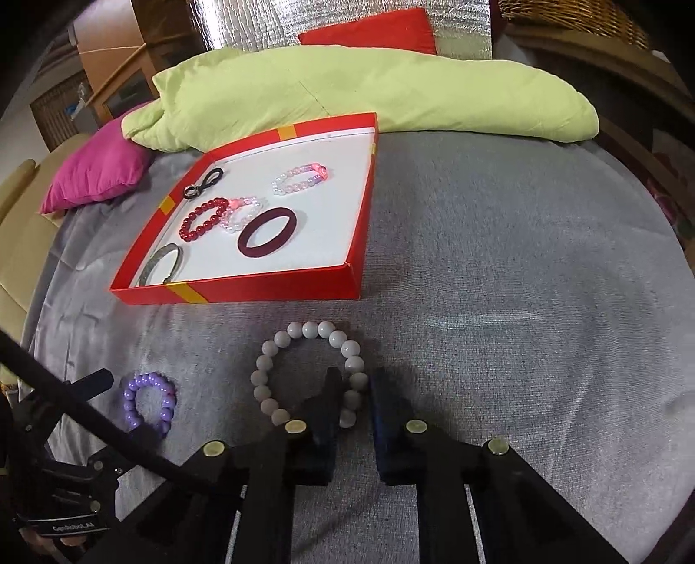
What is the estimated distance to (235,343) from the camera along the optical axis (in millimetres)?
158

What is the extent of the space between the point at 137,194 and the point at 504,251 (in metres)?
0.704

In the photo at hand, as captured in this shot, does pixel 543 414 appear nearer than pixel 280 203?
Yes

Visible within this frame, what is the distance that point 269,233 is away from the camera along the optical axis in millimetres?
200

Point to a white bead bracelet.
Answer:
[311, 369]

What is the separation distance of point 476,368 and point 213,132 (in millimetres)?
472

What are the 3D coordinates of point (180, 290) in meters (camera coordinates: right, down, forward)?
(-0.128, -0.012, 0.168)

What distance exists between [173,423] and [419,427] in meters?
0.155

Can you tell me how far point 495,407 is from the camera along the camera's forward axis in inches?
4.40

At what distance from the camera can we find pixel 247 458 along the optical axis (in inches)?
2.59

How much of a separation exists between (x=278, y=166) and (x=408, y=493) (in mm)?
327

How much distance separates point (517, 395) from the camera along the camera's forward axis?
0.368 feet

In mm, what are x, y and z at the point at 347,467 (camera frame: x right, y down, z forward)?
(-2, 77, 111)

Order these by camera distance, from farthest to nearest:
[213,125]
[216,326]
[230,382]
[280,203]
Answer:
1. [213,125]
2. [280,203]
3. [216,326]
4. [230,382]

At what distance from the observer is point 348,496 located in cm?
10.3

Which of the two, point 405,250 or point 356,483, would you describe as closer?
point 356,483

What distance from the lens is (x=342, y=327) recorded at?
15.0cm

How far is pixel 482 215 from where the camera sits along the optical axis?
0.185 metres

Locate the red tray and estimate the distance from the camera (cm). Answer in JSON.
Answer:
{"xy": [278, 288], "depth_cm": 15.5}
